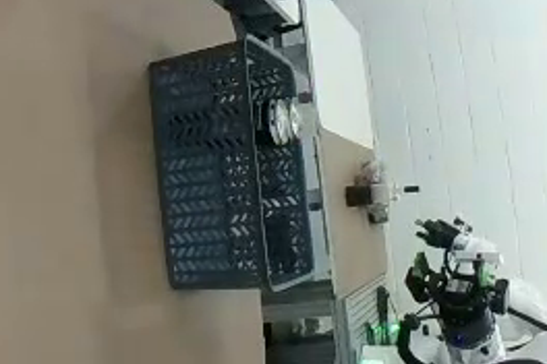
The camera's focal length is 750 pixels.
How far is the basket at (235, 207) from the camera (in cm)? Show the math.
Physical span ≈ 27.4 cm
Edges: (219, 49), (242, 285)
Span in the image = √((242 - 219)² + (285 - 49)²) = 237 px
Depth = focal length × physical span / span in the image = 750 × 27.4 / 237 = 86.7 cm
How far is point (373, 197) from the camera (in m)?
3.369
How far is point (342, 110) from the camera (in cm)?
320.1
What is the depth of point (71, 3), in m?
0.706
